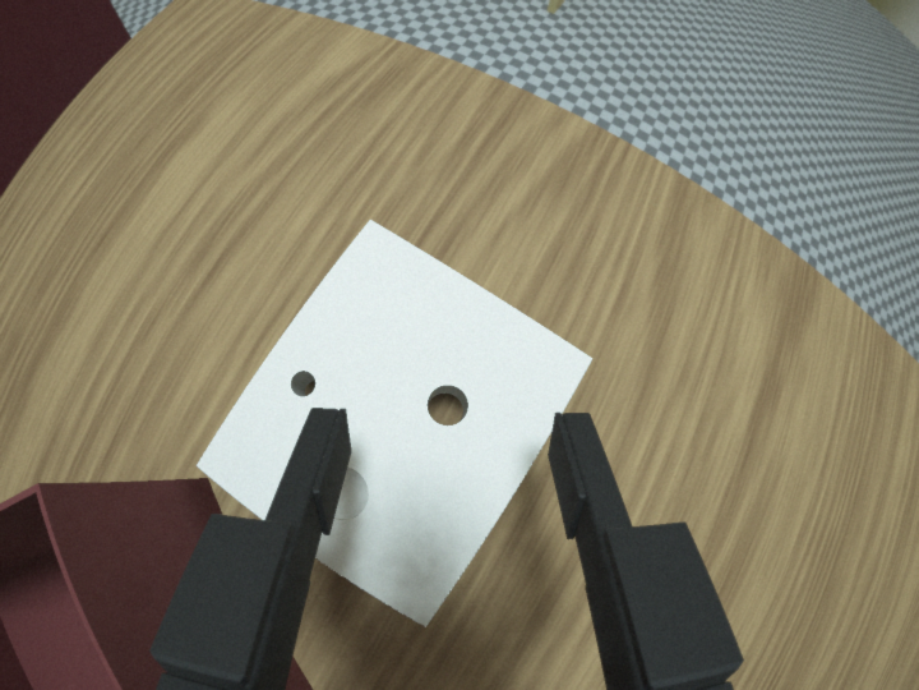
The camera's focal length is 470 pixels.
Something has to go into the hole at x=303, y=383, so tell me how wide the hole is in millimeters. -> 10mm
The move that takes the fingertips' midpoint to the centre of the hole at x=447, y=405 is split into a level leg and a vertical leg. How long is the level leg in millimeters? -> 13mm
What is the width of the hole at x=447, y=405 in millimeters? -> 16mm
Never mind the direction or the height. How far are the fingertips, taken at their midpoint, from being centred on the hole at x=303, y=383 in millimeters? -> 59mm
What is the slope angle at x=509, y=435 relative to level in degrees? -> 0°
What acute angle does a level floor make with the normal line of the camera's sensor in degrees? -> 76°
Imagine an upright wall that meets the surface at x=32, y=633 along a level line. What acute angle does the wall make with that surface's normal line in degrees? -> 0°
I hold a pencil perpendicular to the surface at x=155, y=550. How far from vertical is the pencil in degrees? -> 90°
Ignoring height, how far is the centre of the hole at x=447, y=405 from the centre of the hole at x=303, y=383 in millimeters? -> 57mm
